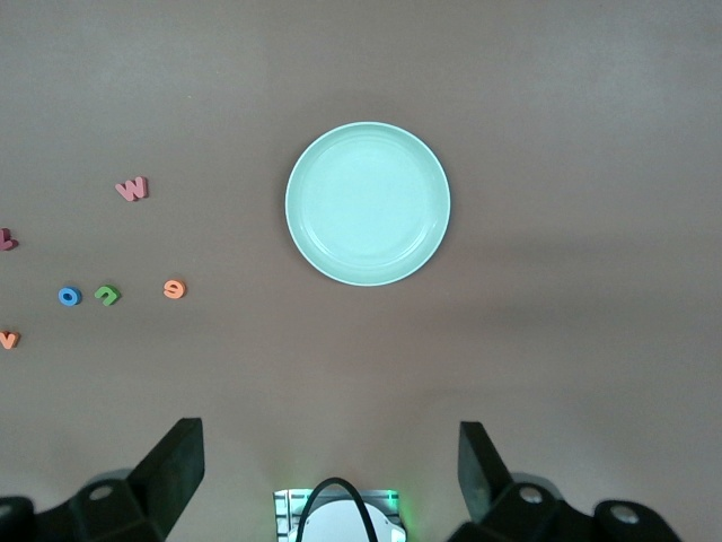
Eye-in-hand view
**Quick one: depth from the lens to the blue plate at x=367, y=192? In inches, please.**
21.3 inches

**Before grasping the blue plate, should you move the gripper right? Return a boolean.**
true

